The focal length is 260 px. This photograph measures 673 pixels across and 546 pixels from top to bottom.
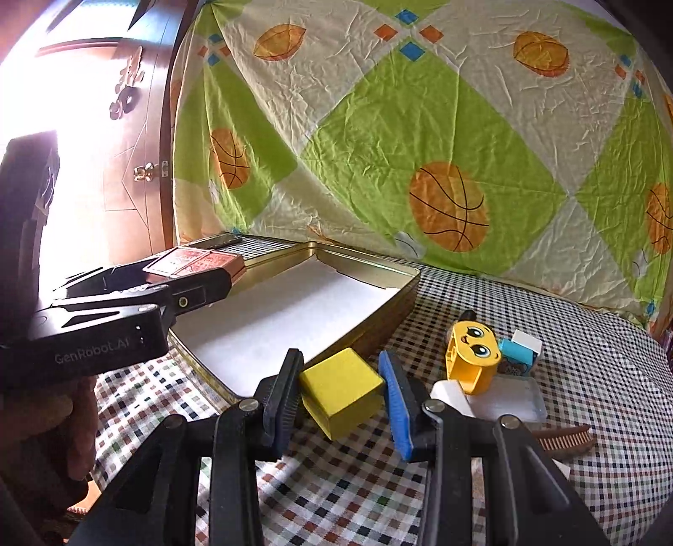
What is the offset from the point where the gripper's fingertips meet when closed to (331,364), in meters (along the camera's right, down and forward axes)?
(-0.005, -0.004, -0.022)

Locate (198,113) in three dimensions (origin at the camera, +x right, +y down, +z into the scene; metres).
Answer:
(-0.395, -0.494, 0.518)

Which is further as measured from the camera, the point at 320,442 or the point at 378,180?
the point at 378,180

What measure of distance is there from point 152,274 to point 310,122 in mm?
443

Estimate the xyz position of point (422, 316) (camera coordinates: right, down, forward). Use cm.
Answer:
(10.8, 3.5, 32.7)

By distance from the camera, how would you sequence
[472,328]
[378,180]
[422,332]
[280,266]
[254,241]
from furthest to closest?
[254,241] → [378,180] → [280,266] → [422,332] → [472,328]

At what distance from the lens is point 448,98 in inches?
13.09

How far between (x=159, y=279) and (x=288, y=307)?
185 millimetres

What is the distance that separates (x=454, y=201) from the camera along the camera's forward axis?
15.97 inches

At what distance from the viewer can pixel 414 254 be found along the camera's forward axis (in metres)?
0.501

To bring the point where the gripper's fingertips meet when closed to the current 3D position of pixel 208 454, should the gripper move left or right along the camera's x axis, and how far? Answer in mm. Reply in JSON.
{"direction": "left", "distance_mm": 42}

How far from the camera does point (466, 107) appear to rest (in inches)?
12.86

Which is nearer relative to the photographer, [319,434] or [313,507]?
[313,507]

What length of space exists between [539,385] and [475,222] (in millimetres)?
302

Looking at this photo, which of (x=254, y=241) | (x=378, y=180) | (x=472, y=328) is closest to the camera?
(x=472, y=328)

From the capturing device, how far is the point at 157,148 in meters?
0.569

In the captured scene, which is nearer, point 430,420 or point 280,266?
point 430,420

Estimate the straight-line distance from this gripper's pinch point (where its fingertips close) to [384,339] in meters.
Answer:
0.151

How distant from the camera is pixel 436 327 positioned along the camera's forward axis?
304 mm

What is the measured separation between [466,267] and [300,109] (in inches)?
18.18

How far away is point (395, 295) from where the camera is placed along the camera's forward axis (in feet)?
0.861

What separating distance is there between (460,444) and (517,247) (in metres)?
0.457

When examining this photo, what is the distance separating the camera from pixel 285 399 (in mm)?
83

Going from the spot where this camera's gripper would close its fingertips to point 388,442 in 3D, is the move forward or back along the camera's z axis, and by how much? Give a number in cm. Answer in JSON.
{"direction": "forward", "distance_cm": 3.1}

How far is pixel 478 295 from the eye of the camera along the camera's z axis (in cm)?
38.8

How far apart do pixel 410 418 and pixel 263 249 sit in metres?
0.524

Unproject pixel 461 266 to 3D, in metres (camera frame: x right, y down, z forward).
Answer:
(0.235, -0.044, 0.460)
